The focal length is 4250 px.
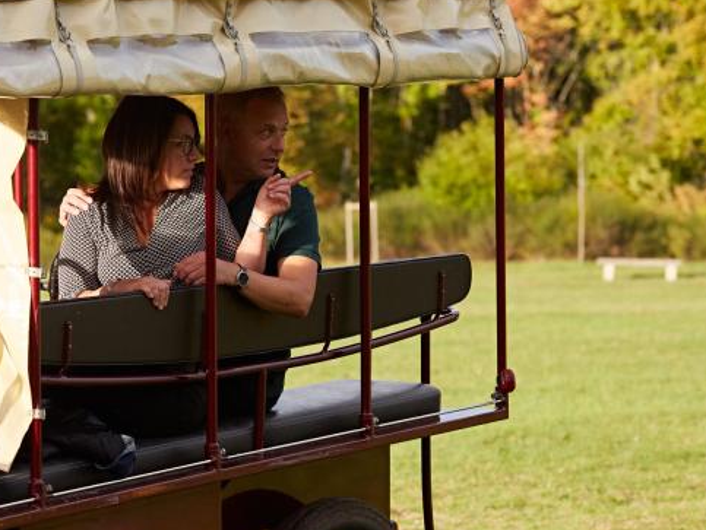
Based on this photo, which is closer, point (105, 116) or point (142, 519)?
point (142, 519)

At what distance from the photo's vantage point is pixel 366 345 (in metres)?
11.6

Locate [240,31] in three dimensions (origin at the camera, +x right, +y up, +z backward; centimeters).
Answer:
(-28, 58, -1046)

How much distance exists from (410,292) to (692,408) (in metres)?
18.3

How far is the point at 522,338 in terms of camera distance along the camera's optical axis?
141ft

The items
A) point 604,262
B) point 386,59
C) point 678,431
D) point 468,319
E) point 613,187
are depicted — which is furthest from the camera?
point 613,187

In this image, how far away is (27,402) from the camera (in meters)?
9.65

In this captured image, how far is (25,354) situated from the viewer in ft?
31.5

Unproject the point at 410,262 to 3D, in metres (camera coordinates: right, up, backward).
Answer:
(0.17, 0.01, -12.57)

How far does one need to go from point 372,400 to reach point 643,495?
10689mm

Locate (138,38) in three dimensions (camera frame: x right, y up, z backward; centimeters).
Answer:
(-50, 53, -990)

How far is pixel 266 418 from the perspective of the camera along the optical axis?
11.7m

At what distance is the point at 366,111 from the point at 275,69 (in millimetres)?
1197

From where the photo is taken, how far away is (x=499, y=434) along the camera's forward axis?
27.9m

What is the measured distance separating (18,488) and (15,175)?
0.73 metres

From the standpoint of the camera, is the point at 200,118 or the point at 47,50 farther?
the point at 200,118

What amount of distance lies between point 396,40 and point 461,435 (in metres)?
16.4

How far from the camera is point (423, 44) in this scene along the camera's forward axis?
11.8 metres

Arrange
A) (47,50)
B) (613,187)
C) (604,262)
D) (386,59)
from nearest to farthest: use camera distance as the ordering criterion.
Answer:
1. (47,50)
2. (386,59)
3. (604,262)
4. (613,187)

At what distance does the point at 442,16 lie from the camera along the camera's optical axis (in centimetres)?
1188

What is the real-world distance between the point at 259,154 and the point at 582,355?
89.8ft

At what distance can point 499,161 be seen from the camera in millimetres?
12729

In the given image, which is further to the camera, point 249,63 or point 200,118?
point 200,118
